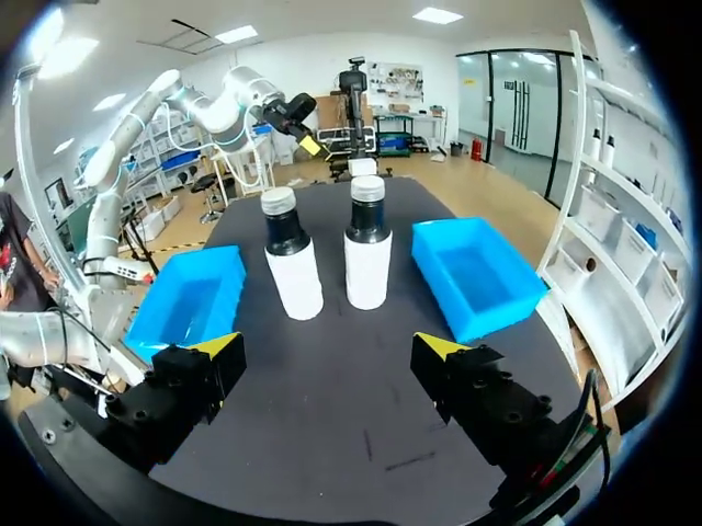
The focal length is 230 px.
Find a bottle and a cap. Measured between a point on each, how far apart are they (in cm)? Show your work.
Bottle: at (289, 247), depth ≈ 27.1 cm
Cap: at (366, 186), depth ≈ 25.0 cm
Gap in the image plane ≈ 11.2 cm
Depth gap = 27.1 - 25.0 = 2.1 cm
Straight-line distance = √(gap in the image plane² + depth gap²) = √(11.2² + 2.1²) = 11.4 cm
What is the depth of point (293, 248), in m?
0.27
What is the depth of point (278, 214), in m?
0.25
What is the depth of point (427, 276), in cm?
38.6
